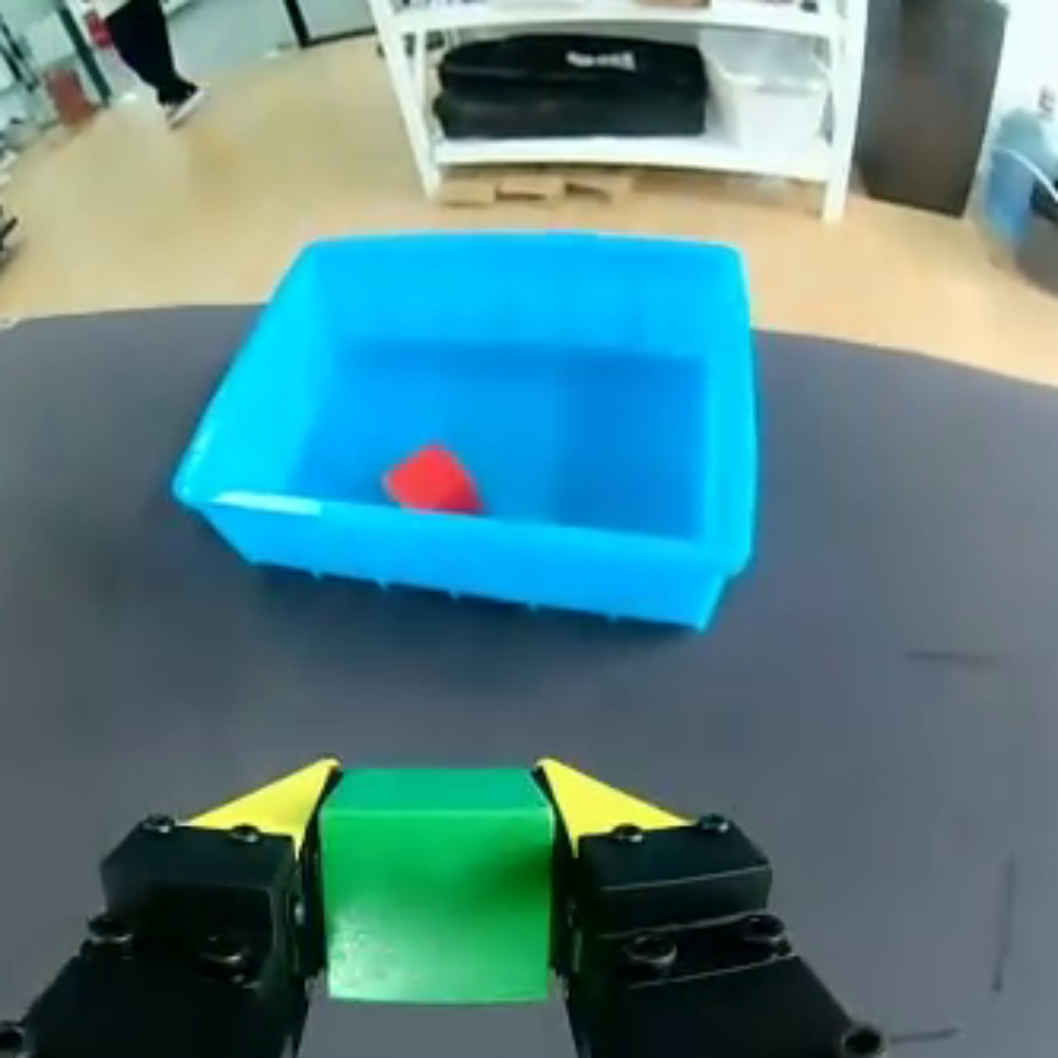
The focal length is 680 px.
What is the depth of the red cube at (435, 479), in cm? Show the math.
Actual span ≈ 3.7 cm
Opposite edges: (386, 479), (471, 479)
Span in the image = 471 − 386 = 85 px
Distance = focal length × actual span ÷ span in the image = 680 × 3.7 ÷ 85 = 29.6 cm
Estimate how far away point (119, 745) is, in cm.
28.4
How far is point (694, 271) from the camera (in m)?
0.287
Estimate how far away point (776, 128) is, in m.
1.291
